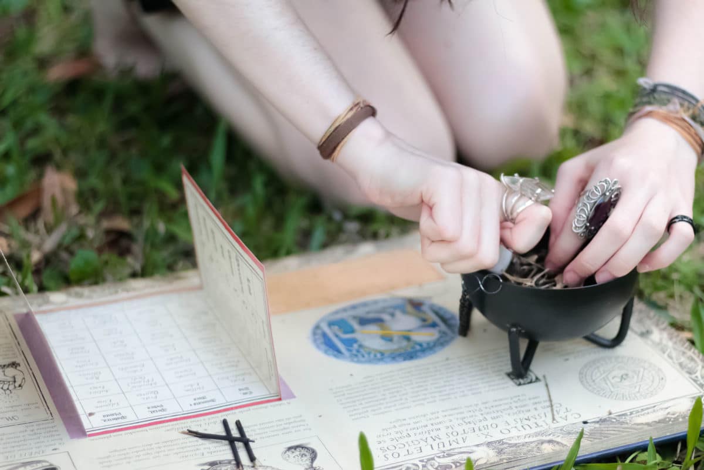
Quick check: how far is the black cast iron cauldron located at (548, 311) from the ornate silver ring with purple stone located at (595, 207)? A rough figure will do.

My estimate is 8 centimeters.

I need the width of the black cast iron cauldron. A rough figure will do.

11 centimeters or so.

What's the z-distance of the brown leather bracelet located at (344, 128) from the camera? A rough figure will do.

Approximately 83 centimeters.

